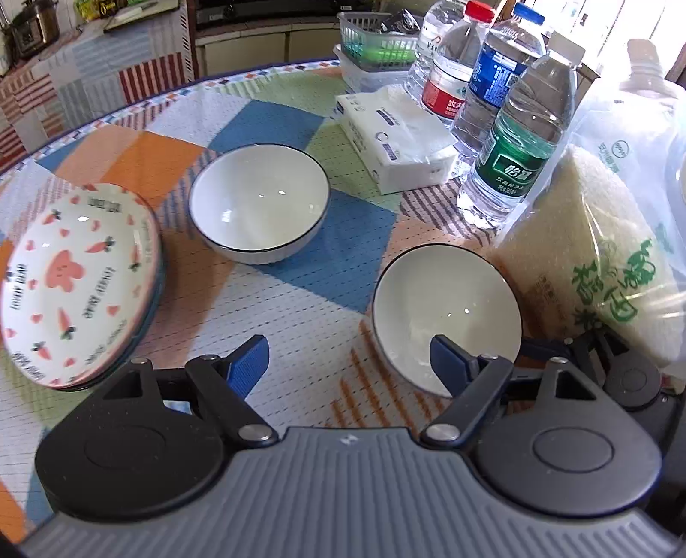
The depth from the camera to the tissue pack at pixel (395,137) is 313 mm.
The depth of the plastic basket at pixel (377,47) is 356 mm.
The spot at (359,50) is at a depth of 370 mm.
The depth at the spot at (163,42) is 773 mm.
